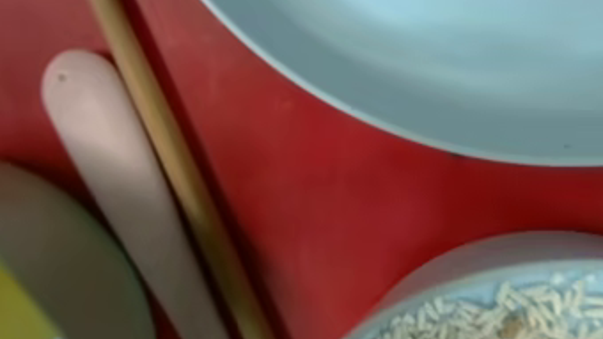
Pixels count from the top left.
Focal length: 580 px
The distance between the lens and the spot at pixel (16, 270) is 11.4 cm.
Taking depth into account, the spot at pixel (424, 183) and the spot at pixel (547, 32) are 4.2 cm apart.
A straight line from the spot at pixel (84, 329) to the spot at pixel (359, 27) would be 8.6 cm long.
The distance between the lens and the spot at pixel (84, 329) is 12.2 cm.
The spot at pixel (547, 32) and the spot at pixel (236, 86) differ in depth, and the closer of them is the spot at pixel (547, 32).
The depth at the spot at pixel (424, 183) is 13.5 cm.
